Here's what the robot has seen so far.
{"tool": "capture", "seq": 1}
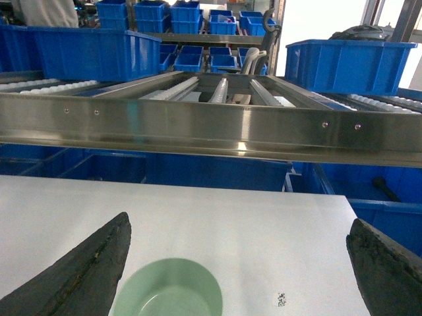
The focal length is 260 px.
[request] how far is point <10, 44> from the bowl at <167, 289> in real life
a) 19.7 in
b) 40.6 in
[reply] b
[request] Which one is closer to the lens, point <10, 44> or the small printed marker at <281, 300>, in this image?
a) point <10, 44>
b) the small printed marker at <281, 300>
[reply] b
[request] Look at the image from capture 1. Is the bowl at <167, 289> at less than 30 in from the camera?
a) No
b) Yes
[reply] b
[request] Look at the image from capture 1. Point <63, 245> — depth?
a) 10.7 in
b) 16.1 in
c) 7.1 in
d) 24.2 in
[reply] b
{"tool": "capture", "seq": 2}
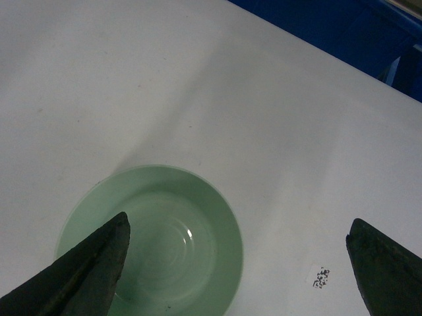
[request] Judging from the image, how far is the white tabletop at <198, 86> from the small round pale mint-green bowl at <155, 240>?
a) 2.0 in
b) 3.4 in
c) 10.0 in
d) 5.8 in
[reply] d
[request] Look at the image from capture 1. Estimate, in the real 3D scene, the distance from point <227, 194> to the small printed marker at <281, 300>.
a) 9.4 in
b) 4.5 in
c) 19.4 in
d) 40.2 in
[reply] a
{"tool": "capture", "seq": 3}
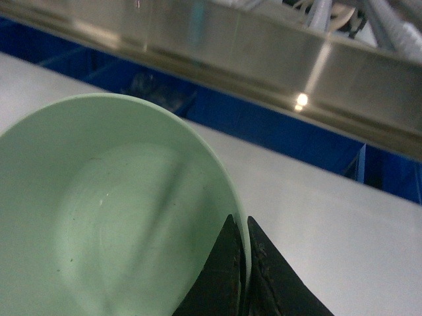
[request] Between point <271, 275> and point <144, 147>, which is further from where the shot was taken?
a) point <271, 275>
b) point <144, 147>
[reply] b
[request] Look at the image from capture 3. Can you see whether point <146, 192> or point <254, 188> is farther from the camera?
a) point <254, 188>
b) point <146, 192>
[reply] a
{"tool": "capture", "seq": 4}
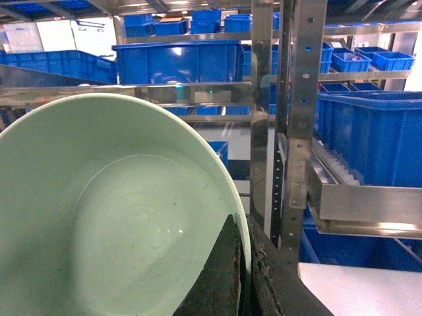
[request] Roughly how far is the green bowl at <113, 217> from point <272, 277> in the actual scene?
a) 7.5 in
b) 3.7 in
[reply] b
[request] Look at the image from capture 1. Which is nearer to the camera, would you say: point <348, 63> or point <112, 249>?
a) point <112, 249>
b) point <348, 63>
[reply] a
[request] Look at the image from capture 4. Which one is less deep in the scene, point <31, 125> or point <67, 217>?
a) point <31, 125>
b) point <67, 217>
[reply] a
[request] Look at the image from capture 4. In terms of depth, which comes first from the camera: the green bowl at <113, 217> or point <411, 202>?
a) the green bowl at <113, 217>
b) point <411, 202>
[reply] a
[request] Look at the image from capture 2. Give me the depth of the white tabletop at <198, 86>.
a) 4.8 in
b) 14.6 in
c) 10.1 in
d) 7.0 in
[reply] c
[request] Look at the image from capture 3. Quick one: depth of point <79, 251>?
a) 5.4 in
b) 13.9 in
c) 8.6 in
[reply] a
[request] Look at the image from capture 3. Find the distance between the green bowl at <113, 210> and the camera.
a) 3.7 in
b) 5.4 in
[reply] b
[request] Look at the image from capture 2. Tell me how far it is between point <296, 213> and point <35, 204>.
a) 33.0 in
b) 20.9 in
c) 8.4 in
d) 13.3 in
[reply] c
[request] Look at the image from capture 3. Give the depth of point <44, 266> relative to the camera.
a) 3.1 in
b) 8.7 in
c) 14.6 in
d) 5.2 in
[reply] d
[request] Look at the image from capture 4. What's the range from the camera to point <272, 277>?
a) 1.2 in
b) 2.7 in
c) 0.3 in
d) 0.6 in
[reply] b
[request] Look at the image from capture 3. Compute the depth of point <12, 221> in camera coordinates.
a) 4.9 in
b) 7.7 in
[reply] a
